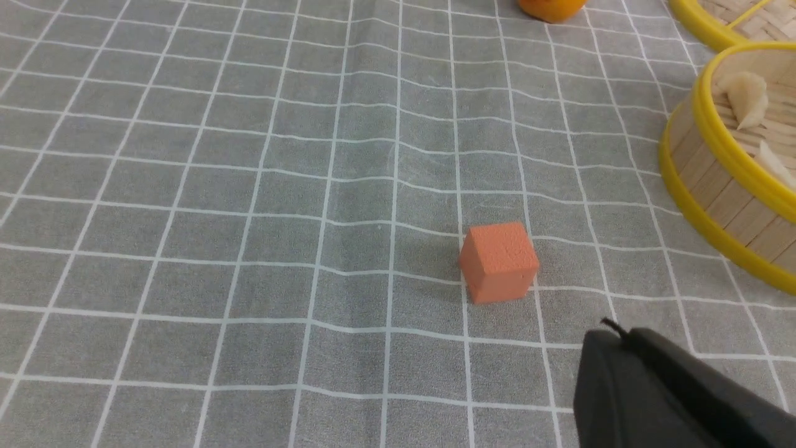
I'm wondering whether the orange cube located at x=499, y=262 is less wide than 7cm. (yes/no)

Yes

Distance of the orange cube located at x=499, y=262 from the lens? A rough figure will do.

It's 34cm away.

